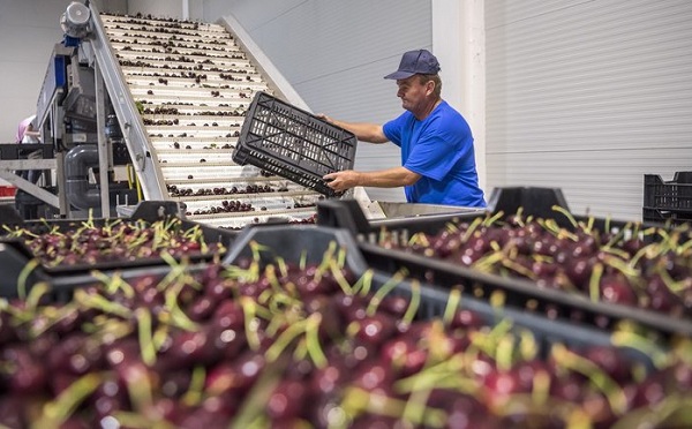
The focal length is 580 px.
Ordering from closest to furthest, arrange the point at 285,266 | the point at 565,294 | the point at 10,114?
the point at 565,294 → the point at 285,266 → the point at 10,114

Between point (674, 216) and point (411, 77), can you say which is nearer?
point (674, 216)

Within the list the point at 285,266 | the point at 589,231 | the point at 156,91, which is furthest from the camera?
the point at 156,91

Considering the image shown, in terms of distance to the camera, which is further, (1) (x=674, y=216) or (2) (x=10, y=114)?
(2) (x=10, y=114)

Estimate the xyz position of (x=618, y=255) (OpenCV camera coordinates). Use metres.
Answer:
(0.66, 0.10, 1.42)

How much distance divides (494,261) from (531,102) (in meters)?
3.48

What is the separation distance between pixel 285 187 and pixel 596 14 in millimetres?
2664

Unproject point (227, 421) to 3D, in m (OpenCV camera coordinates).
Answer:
(-0.14, 0.24, 0.68)

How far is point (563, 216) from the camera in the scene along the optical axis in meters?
1.93

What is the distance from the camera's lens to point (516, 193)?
2033 millimetres

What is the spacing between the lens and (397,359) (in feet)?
2.64

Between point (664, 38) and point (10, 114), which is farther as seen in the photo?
point (10, 114)

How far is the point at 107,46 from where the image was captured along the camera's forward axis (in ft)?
17.8

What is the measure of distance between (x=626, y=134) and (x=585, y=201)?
54 centimetres

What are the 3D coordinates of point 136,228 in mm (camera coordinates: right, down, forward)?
(-801, 55, 2225)

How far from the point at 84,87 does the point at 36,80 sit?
9604mm

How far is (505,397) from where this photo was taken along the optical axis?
66cm

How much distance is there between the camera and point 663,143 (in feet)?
11.5

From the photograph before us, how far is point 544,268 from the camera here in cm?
125

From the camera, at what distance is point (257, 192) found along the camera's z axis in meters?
4.70

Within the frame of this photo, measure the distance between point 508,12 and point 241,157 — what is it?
246cm

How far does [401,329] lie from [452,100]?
4.11 meters

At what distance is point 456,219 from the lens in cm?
197
